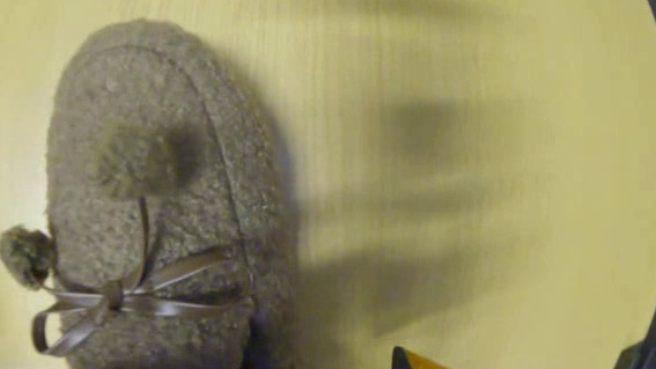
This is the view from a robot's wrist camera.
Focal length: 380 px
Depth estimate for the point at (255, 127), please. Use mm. It's about 130 millimeters away.
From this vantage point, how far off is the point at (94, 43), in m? 0.106 meters.
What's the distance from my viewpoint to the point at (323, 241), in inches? The camera is 7.0 inches from the point at (323, 241).
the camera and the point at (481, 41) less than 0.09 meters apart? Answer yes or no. no
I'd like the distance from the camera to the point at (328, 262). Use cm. The camera is 18.0 centimeters from the point at (328, 262).
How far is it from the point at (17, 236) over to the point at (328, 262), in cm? I'd say 13.6 centimeters.
